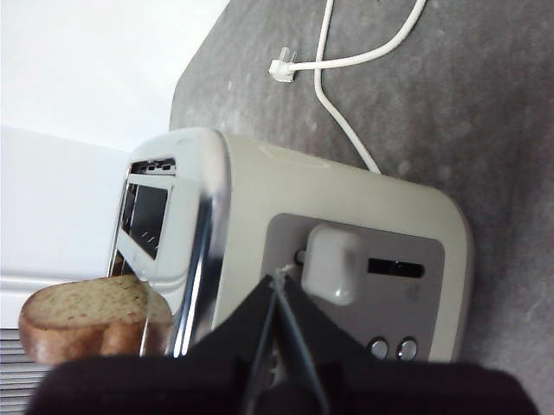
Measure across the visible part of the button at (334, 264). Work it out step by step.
True span ~ 3.2 cm
Endpoints: (327, 300), (342, 228)
Apparent span = sqrt((342 - 327)**2 + (300 - 228)**2) = 74 px
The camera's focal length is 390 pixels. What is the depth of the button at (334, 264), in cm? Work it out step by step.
Distance = focal length * true span / apparent span = 390 * 3.2 / 74 = 16.9 cm
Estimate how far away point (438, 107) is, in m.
0.296
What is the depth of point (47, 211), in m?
1.402
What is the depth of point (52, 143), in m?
1.336
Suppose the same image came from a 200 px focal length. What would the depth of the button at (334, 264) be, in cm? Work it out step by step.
Distance = focal length * true span / apparent span = 200 * 3.2 / 74 = 8.6 cm
